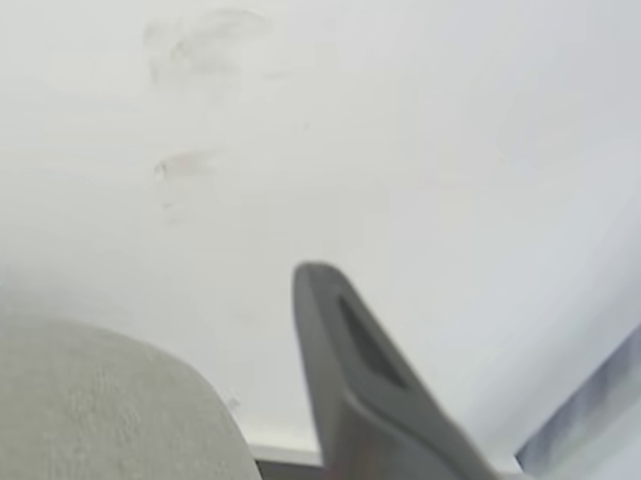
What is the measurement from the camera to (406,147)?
1.997ft

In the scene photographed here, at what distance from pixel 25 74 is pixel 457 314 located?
1.466ft

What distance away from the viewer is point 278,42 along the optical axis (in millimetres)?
525

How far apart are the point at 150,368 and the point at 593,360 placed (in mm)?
546

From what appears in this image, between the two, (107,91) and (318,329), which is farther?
(107,91)

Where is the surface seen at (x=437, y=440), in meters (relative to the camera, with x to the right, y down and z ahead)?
(0.012, 0.021, 0.082)

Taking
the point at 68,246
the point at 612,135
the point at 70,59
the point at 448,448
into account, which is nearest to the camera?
the point at 448,448

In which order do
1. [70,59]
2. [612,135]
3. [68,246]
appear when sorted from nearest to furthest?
[70,59] < [68,246] < [612,135]

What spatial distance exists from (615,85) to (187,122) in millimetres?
326

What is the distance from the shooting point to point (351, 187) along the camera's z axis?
0.615 m

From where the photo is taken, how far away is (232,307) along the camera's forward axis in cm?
65.3

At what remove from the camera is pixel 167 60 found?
0.506 metres

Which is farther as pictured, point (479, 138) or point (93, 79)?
point (479, 138)

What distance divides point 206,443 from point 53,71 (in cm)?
26.7

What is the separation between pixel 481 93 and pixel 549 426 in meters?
0.403

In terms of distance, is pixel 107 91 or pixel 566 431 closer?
pixel 107 91

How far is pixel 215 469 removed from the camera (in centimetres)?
37.9

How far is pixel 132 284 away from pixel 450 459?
553 mm

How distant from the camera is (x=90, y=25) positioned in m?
0.475

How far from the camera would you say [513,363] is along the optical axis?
0.803 m

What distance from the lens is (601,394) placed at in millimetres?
795

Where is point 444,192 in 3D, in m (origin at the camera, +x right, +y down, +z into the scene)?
(0.095, -0.039, 0.645)

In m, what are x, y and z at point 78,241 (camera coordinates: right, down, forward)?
(-0.188, 0.001, 0.566)
